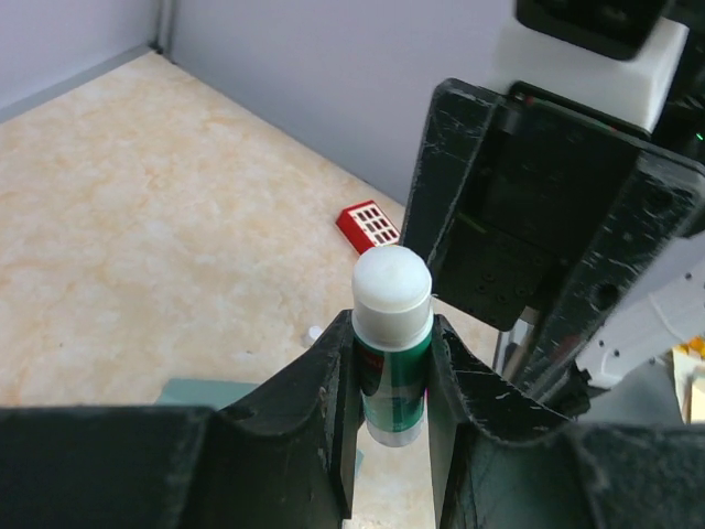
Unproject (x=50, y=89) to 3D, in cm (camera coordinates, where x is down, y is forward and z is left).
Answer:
(-23.5, 66.8, 40.4)

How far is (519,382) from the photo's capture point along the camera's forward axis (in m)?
0.159

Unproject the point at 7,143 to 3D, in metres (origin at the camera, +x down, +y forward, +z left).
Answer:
(-0.143, 0.595, 0.408)

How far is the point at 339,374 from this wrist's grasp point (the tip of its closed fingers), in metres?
0.051

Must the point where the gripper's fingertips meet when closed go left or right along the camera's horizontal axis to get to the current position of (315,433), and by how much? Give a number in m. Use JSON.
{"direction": "left", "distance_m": 0.018}

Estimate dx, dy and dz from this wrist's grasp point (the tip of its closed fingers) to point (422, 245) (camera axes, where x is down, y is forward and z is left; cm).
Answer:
(-2.6, 1.9, -1.3)

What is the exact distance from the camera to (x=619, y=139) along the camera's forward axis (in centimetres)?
14.2

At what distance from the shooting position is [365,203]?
2.397 ft

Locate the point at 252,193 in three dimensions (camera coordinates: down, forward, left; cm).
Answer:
(-10.2, 69.9, 14.2)

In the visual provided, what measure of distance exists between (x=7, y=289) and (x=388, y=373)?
1.696ft

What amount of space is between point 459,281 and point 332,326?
9.2 cm

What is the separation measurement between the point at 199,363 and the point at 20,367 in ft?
0.514

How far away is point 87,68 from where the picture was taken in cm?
71.6

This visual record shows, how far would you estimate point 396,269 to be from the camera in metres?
0.105

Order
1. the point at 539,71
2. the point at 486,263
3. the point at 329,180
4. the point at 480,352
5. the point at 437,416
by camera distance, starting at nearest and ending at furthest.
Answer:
the point at 437,416, the point at 539,71, the point at 486,263, the point at 480,352, the point at 329,180

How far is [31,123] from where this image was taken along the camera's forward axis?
0.625 m

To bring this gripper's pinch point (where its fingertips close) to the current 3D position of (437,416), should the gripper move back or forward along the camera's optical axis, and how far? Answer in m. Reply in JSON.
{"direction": "back", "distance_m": 0.046}

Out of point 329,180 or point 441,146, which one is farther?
point 329,180

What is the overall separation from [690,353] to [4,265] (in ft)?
3.515

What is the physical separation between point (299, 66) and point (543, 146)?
2.329 feet

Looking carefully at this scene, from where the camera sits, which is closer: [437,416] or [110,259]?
[437,416]

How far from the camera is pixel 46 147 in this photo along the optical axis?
61.2 centimetres

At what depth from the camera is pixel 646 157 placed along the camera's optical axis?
13.8 cm

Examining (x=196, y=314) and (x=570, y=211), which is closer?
(x=570, y=211)

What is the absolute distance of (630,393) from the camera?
2.481ft

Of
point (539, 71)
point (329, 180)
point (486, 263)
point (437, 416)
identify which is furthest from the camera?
point (329, 180)

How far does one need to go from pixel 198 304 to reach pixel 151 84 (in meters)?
0.396
